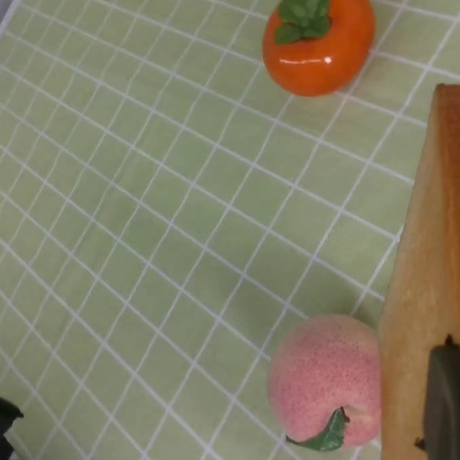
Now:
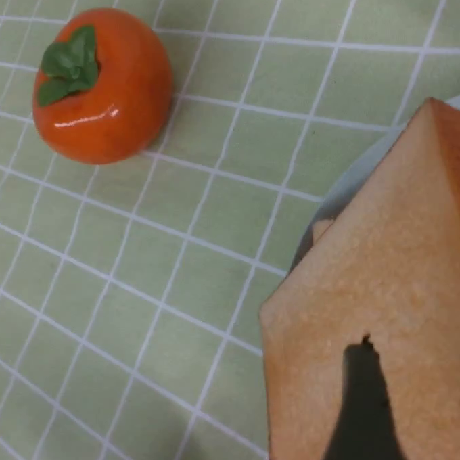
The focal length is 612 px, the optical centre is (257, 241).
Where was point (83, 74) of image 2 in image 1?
[313, 24]
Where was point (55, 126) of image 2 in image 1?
[282, 61]
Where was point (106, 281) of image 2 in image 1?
[291, 188]
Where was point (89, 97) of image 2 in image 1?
[319, 44]
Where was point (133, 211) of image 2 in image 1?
[321, 136]
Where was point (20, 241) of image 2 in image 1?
[213, 148]
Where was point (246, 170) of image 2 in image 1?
[427, 119]
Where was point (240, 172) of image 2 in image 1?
[422, 120]
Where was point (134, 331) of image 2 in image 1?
[316, 228]
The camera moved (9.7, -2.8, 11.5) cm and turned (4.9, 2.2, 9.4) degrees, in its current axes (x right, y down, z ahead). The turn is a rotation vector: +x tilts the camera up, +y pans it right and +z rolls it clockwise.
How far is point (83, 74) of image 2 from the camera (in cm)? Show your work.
Same point in image 1: (313, 24)
Lens distortion: small
Without the rotation = (313, 24) rotated by (-4.9, -2.2, -9.4) degrees = (257, 77)
Parallax in x = 257 - 83 = 174 px
Pixels from centre = 257 - 257 = 0 px
Depth = (focal length * move right - pixels from centre * move ahead) / parallax = (612 * 9.7 - 0 * 11.5) / 174 = (5936.4 - 0) / 174 = 5936.4 / 174 = 34.1 cm
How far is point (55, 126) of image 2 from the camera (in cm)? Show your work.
Same point in image 1: (282, 61)
Lens distortion: small
Without the rotation = (282, 61) rotated by (-4.9, -2.2, -9.4) degrees = (233, 117)
Parallax in x = 233 - 55 = 178 px
Pixels from centre = 233 - 257 = -24 px
Depth = (focal length * move right - pixels from centre * move ahead) / parallax = (612 * 9.7 - (-24) * 11.5) / 178 = (5936.4 - (-276)) / 178 = 6212.4 / 178 = 34.9 cm
